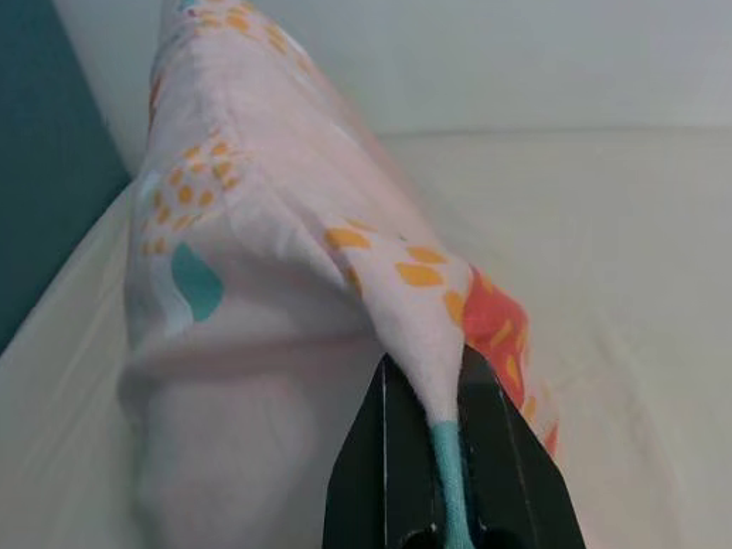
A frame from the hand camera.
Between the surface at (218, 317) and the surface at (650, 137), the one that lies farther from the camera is the surface at (650, 137).
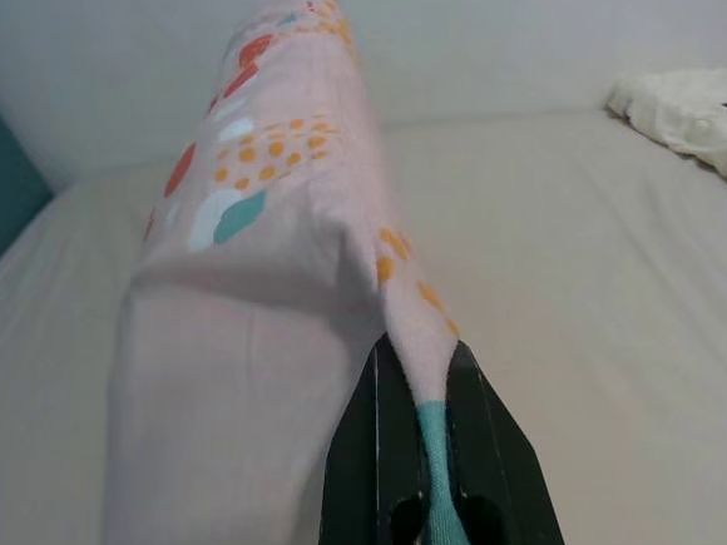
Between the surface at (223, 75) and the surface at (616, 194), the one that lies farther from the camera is the surface at (616, 194).
